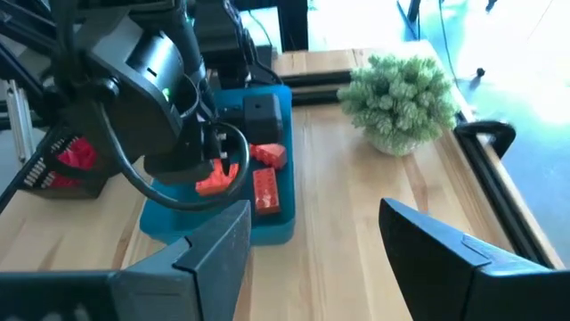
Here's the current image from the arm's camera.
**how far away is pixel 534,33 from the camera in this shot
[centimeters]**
about 218.8 centimeters

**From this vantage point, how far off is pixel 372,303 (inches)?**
about 12.9 inches

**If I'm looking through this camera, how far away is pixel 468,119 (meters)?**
about 0.457 meters

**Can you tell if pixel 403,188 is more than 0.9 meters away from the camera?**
no

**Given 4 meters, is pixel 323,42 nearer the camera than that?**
yes

